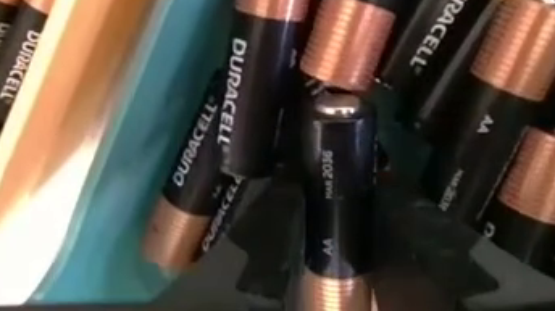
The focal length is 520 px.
1. Which is nearer in depth, pixel 287,200 or pixel 210,274?
pixel 210,274
2. What is the depth value of pixel 166,99 in meters? Digits only.
0.102
3. i need the depth for pixel 131,110
(Unit: meters) Digits only.
0.092
4. Would you say pixel 504,107 or pixel 129,203 is farther from the camera?
pixel 129,203
5. what depth is pixel 166,176 at
(Unit: meters) Digits only.
0.121
